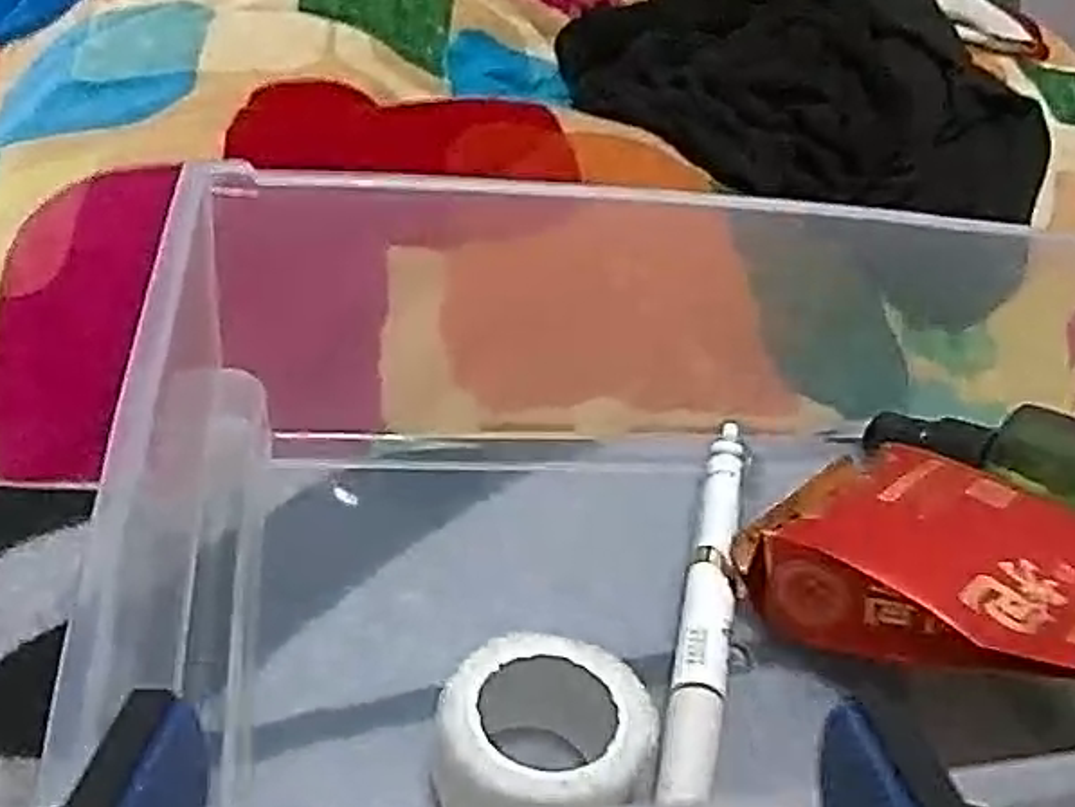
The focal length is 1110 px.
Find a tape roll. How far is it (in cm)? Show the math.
Pixel: (541, 721)
Opposite edges: (438, 724), (656, 724)
Size in pixels = 656 − 438 = 218 px
Physical size ≈ 3.9 cm
Distance = focal length × physical size / size in pixels = 1110 × 3.9 / 218 = 19.9 cm
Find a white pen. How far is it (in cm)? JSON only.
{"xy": [712, 598], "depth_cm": 23.7}
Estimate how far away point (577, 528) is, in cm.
26.7
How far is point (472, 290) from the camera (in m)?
0.257
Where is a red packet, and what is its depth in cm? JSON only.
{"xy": [912, 557], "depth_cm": 22.3}
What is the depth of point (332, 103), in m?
0.512
